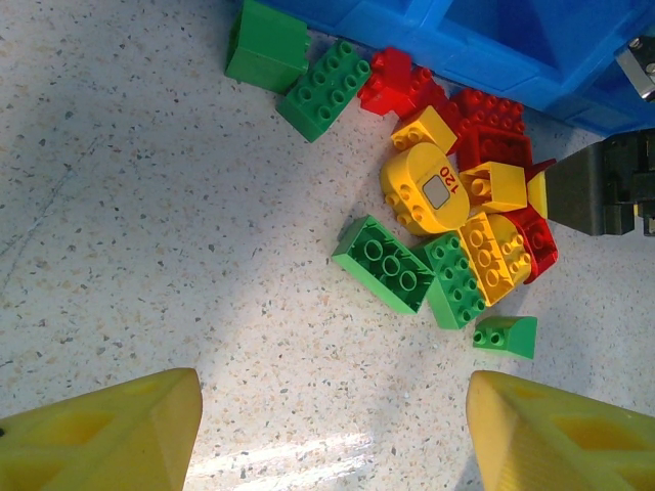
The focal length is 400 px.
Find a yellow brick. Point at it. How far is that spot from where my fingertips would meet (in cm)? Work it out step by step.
Where the fingertips would meet: at (332, 391), depth ≈ 9.3 cm
Yellow brick: at (424, 191), depth ≈ 25.7 cm
Ahead = object depth − fingertip depth = 25.7 − 9.3 = 16.4 cm
Right of the fingertips ≈ 6.1 cm
Down from the fingertips ≈ -6.9 cm
Straight-line distance = √(ahead² + right² + down²) = √(16.4² + 6.1² + (-6.9)²) = 18.8 cm
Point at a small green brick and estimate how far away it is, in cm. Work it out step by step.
Pixel: (455, 299)
Edges: (431, 239), (466, 323)
Apparent span = √((466 − 431)² + (323 − 239)²) = 91 px
Real span ≈ 6.4 cm
Depth = focal length × real span / apparent span = 400 × 6.4 / 91 = 28.1 cm
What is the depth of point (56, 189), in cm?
19.3
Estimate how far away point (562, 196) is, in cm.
27.2
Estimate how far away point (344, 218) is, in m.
0.265
